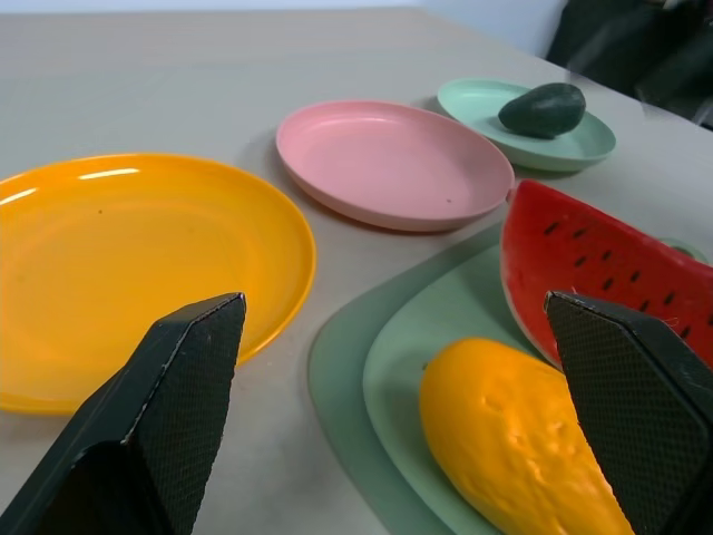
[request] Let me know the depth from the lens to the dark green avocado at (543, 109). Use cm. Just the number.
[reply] 42.4
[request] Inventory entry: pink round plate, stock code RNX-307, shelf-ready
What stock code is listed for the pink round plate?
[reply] The pink round plate's stock code is RNX-307.
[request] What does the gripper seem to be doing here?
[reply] It seems to be picking up or placing fruit-like items among plates on a table.
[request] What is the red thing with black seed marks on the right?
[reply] A slice of watermelon, likely a toy
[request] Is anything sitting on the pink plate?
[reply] No, the pink plate is empty.
